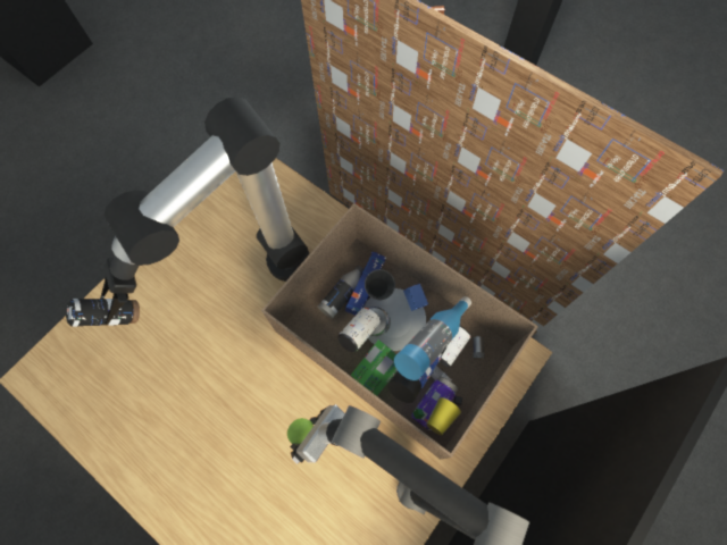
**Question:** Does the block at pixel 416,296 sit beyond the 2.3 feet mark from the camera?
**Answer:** Yes

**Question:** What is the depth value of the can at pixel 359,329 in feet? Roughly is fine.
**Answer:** 5 feet

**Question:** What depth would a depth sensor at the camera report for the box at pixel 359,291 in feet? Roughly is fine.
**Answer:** 5 feet

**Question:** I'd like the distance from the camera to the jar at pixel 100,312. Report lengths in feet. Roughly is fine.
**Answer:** 4 feet

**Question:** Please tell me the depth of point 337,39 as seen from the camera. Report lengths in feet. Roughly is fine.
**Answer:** 5 feet

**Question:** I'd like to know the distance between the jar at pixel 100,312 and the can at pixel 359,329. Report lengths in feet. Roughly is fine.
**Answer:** 2 feet

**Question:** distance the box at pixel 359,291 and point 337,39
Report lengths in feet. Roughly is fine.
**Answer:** 3 feet

